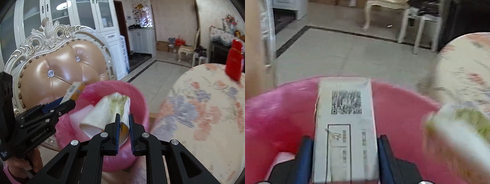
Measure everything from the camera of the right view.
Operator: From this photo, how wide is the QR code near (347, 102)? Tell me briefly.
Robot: 16 millimeters
